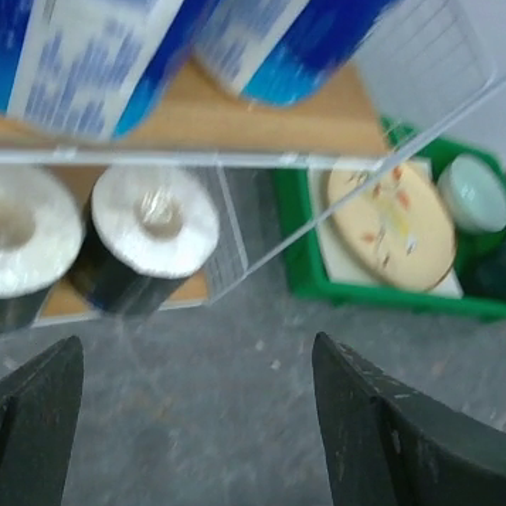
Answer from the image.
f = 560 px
Relative to the blue-wrapped paper towel roll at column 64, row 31, does the gripper go away from or toward it when sliding slightly right in the camera's view?
A. toward
B. away from
Answer: B
Suppose a robot drags the blue-wrapped paper towel roll a little to the left. Relative to the image, is that away from the centre or toward the centre?
A. toward the centre
B. away from the centre
Answer: B
